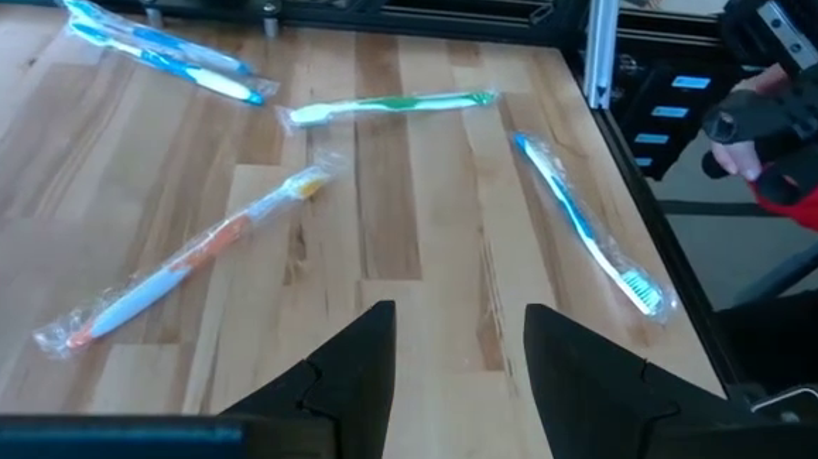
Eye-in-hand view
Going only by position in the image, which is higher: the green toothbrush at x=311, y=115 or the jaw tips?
The green toothbrush at x=311, y=115 is higher in the image.

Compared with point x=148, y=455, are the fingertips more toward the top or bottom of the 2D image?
The fingertips are nearer the top of the 2D image than point x=148, y=455.

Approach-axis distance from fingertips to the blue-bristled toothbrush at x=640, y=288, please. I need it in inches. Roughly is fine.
Still 7 inches.

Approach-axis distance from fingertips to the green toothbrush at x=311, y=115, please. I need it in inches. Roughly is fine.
Still 11 inches.

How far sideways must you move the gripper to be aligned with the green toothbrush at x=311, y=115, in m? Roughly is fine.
Roughly 0.10 metres left for the green toothbrush at x=311, y=115.

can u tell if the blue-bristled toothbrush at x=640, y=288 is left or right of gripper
I'm going with right.

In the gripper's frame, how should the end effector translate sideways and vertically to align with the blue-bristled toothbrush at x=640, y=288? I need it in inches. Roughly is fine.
The alignment correction needed for the blue-bristled toothbrush at x=640, y=288 in the gripper's frame is 5 inches right and 3 inches down.

